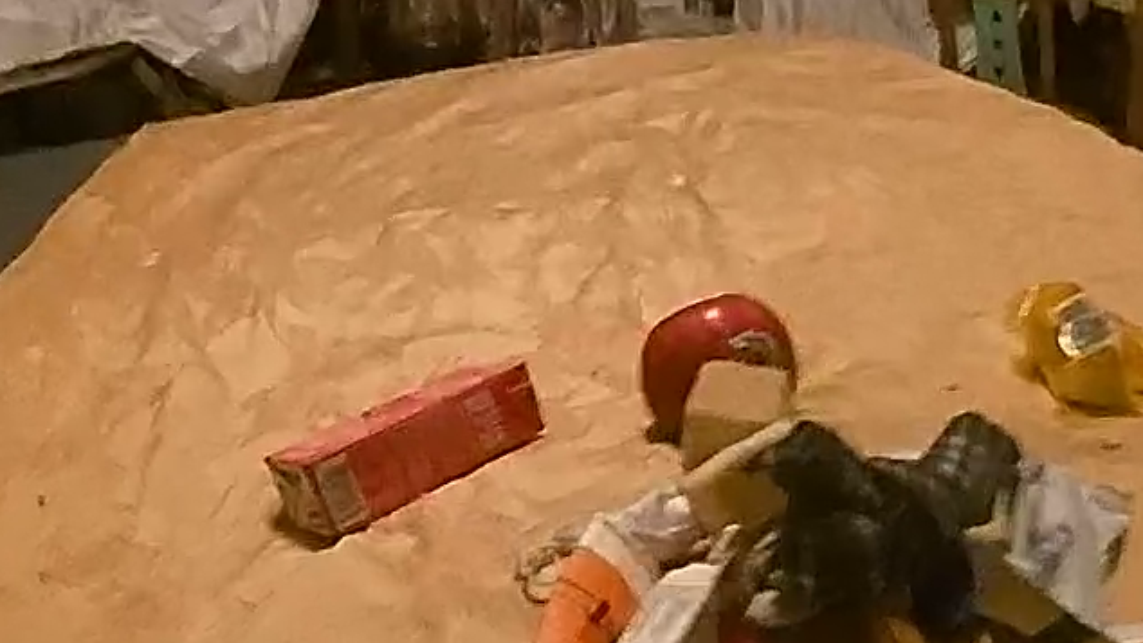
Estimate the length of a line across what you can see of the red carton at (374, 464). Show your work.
True size ≈ 13.6 cm
Edges: (281, 508), (533, 391)
Apparent size = √((533 - 281)² + (508 - 391)²) = 278 px
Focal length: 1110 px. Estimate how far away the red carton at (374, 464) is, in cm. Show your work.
Distance = focal length × true size / apparent size = 1110 × 13.6 / 278 = 54.3 cm
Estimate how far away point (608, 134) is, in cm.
112.5
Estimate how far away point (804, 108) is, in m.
1.158
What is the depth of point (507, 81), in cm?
137.7
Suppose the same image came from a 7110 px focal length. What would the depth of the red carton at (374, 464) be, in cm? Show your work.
Distance = focal length × true size / apparent size = 7110 × 13.6 / 278 = 347.8 cm
